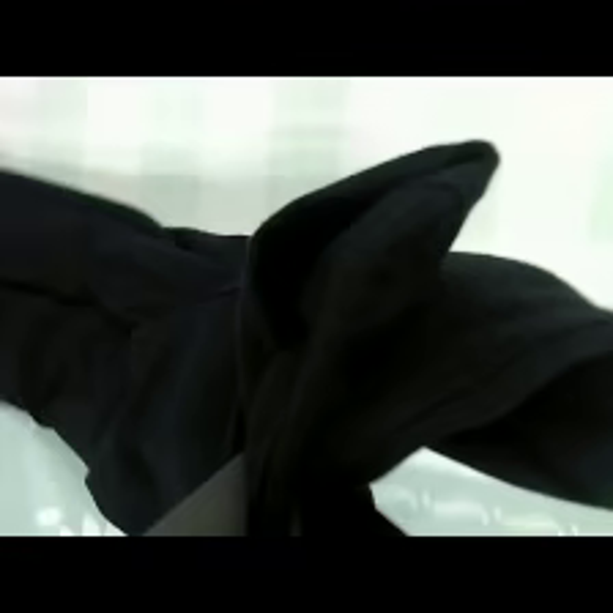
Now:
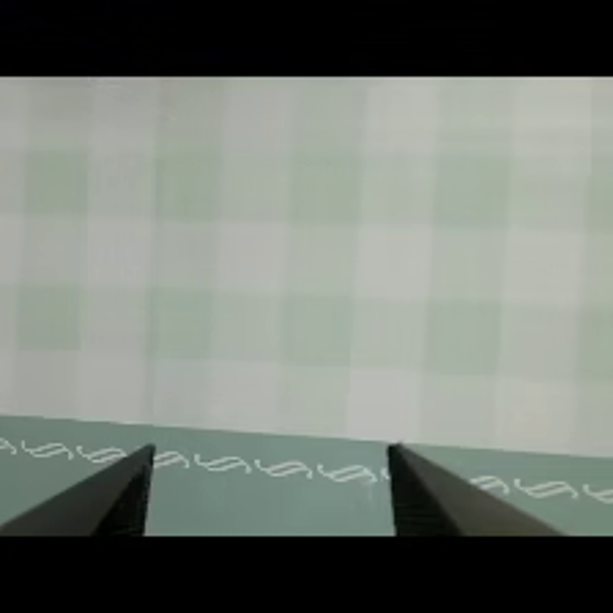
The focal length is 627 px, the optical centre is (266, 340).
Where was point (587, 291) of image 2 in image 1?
out of view
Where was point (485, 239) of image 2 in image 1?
out of view
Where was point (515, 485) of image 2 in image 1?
out of view
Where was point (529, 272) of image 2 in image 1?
out of view
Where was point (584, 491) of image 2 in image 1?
out of view
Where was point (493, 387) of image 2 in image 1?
out of view
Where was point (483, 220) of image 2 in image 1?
out of view
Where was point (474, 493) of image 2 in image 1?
on the gripper
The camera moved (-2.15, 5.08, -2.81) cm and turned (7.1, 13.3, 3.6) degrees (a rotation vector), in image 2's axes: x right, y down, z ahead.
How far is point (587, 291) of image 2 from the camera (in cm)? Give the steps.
In image 1: out of view, so can't triangulate
Depth ≈ 34.2 cm
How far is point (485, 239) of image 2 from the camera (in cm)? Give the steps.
In image 1: out of view, so can't triangulate
Depth ≈ 34.8 cm
